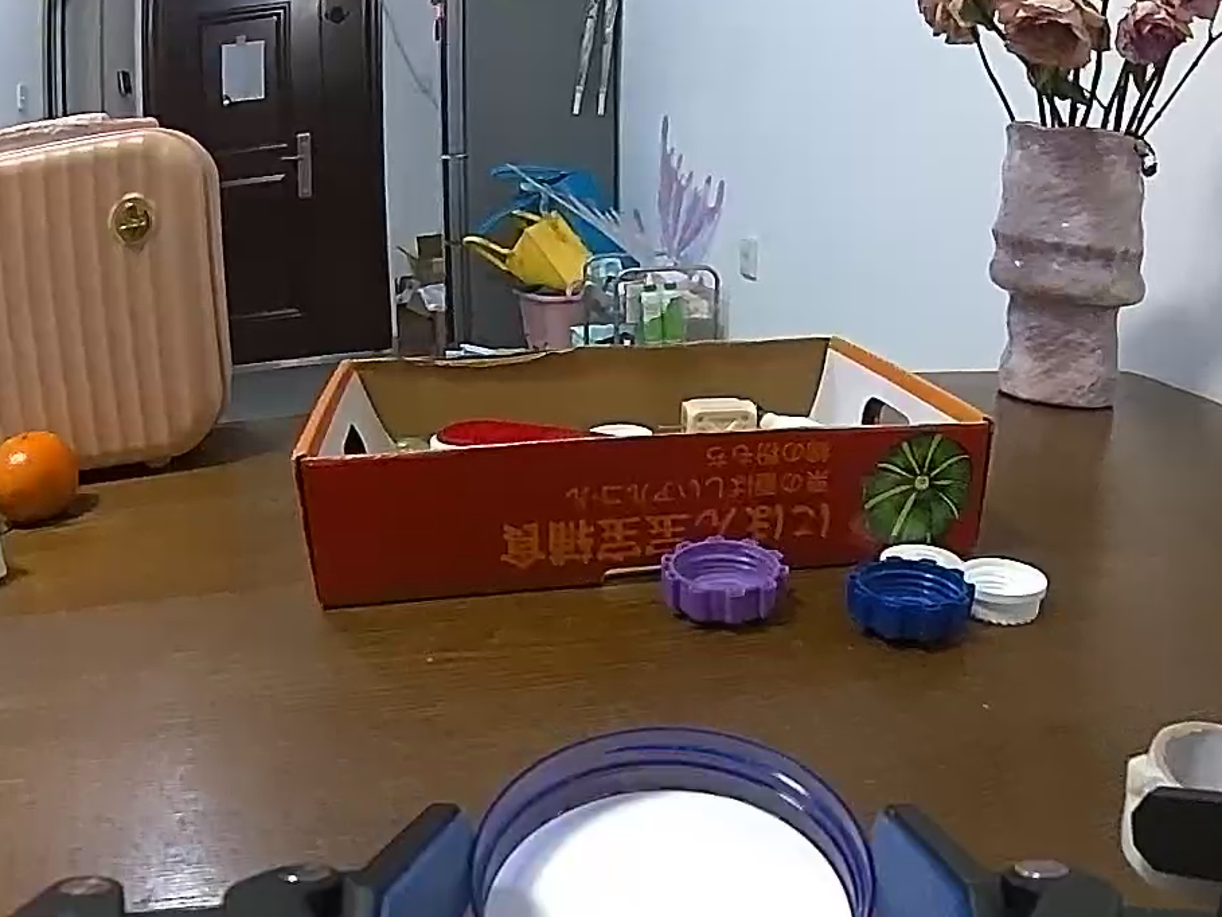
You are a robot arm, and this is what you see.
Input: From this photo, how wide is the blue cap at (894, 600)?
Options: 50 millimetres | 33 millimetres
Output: 50 millimetres
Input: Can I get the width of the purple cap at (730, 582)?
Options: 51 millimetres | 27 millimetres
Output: 51 millimetres
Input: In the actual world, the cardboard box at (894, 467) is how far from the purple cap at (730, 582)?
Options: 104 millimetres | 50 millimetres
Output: 104 millimetres
